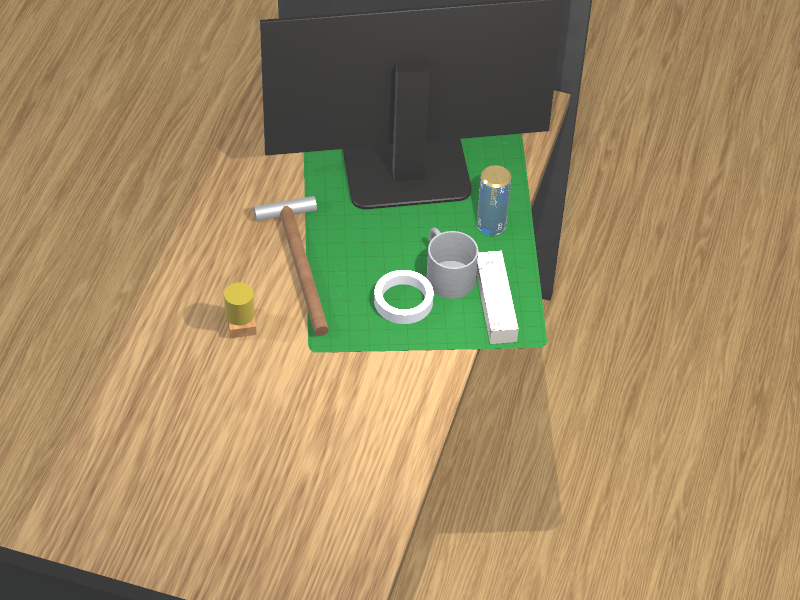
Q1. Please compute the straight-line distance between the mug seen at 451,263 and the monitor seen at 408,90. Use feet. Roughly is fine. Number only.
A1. 1

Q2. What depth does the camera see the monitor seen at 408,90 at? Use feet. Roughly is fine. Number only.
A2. 11

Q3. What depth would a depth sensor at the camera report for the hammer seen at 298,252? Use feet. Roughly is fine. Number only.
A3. 11

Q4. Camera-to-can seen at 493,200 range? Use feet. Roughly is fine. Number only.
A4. 11

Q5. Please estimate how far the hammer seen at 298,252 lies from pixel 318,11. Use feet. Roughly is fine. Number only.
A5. 2

